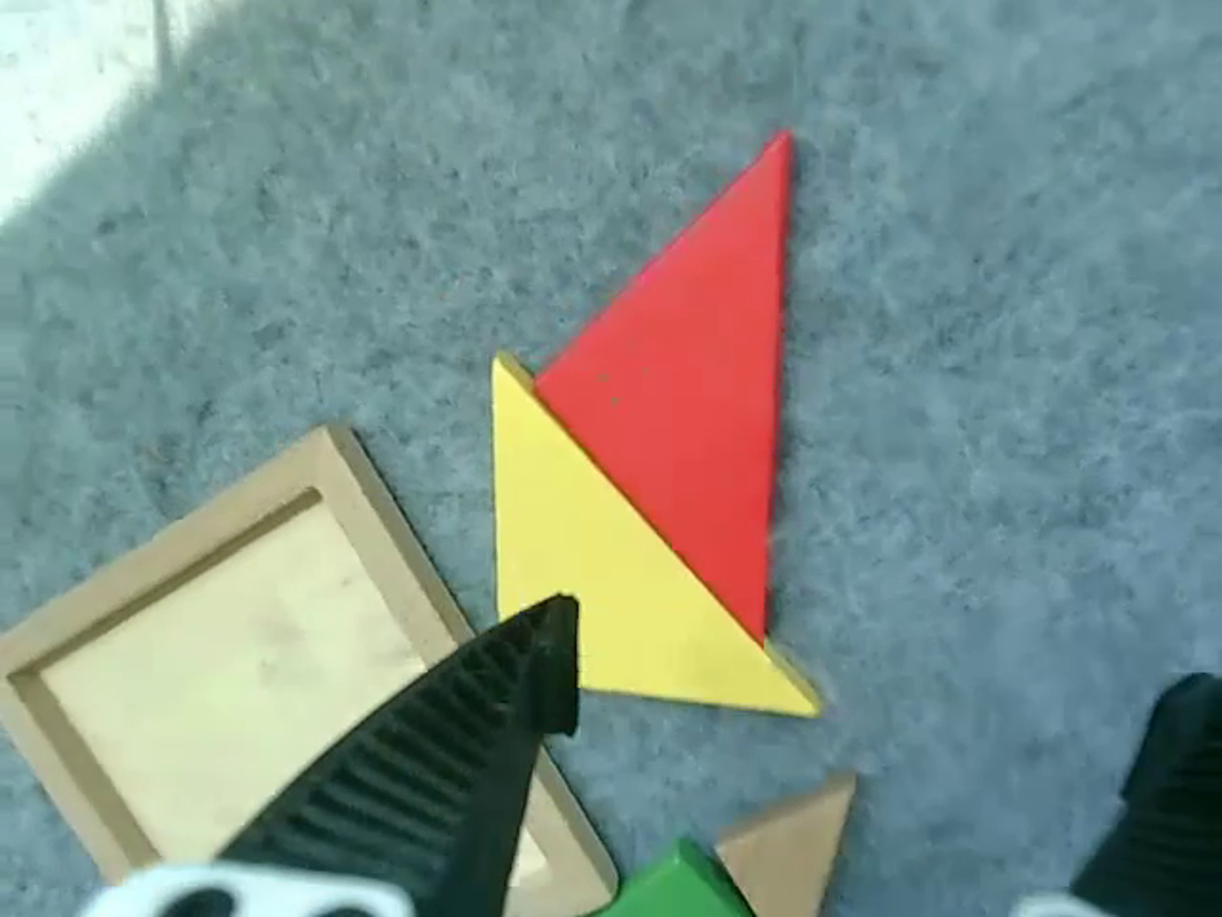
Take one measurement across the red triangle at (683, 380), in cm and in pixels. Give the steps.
Real span ~ 4.7 cm
Opposite edges: (541, 373), (777, 386)
Apparent span = sqrt((777 - 541)**2 + (386 - 373)**2) = 236 px
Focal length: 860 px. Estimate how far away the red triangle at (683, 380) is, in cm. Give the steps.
Depth = focal length * real span / apparent span = 860 * 4.7 / 236 = 17.1 cm
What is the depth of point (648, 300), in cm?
16.7
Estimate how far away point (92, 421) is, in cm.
20.5
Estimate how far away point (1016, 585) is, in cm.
16.7
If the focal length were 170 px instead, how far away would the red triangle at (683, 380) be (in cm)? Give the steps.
Depth = focal length * real span / apparent span = 170 * 4.7 / 236 = 3.4 cm
